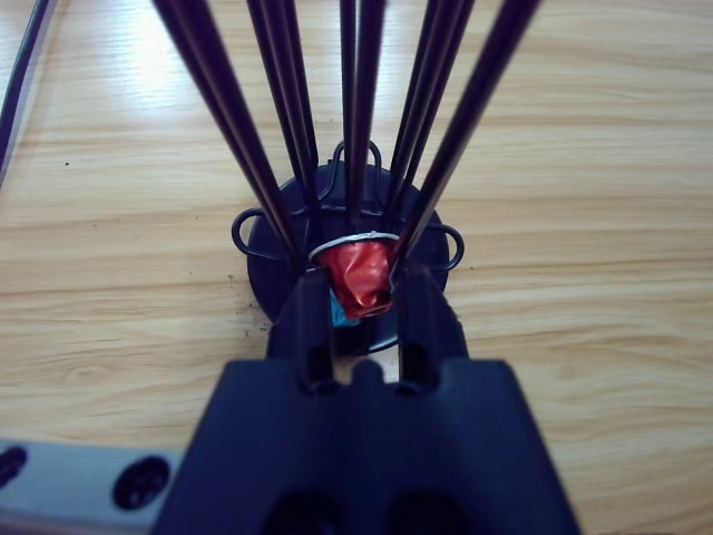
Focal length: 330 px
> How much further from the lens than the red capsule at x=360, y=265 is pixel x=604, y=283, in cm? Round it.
8 centimeters
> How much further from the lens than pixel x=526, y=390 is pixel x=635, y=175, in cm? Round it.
4 centimeters
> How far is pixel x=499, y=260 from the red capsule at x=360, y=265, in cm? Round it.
12 centimeters
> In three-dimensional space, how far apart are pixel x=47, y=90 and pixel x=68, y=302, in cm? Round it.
14 centimeters
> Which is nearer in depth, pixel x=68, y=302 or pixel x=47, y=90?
Pixel x=68, y=302
